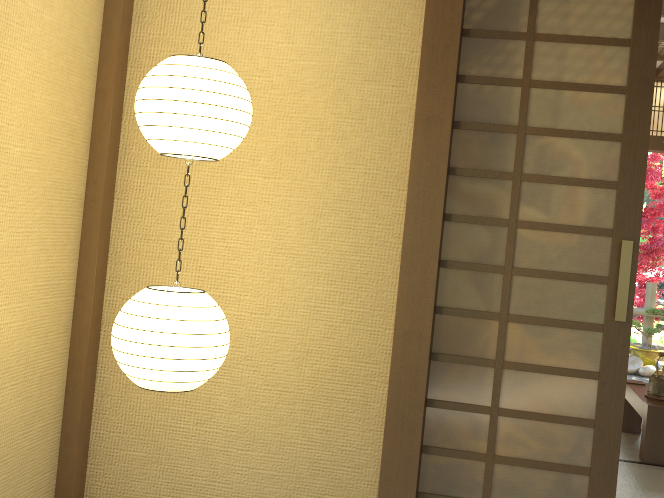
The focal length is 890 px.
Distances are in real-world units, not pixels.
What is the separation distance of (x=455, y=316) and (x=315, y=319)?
54cm

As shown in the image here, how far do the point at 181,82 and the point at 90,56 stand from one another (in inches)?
36.8

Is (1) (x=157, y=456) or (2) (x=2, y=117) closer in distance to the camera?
(2) (x=2, y=117)

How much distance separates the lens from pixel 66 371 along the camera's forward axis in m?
3.46

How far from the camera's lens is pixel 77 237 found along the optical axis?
342 centimetres

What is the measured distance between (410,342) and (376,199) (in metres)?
0.55

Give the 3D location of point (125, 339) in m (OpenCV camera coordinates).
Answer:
(-0.61, 0.27, 2.64)

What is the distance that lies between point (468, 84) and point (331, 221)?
2.47 feet

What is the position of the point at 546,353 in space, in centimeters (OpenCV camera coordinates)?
(82, 40, 336)

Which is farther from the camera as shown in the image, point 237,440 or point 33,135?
point 237,440

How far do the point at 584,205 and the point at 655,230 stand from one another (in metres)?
9.04

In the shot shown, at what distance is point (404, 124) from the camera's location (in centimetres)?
332

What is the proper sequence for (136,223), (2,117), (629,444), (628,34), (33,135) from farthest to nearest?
(629,444), (136,223), (628,34), (33,135), (2,117)

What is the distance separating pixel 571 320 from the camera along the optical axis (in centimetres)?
335

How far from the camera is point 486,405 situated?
3.41 meters

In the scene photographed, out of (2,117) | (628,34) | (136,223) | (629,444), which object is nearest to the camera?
(2,117)

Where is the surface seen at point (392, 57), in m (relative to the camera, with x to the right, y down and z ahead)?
(0.23, -0.72, 3.33)

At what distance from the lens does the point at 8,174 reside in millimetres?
2899

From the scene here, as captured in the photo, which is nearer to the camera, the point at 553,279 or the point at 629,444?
the point at 553,279

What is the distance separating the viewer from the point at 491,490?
3405 millimetres

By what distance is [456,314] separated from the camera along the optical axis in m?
3.42

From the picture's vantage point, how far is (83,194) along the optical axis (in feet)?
11.3

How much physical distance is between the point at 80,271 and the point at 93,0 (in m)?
1.03
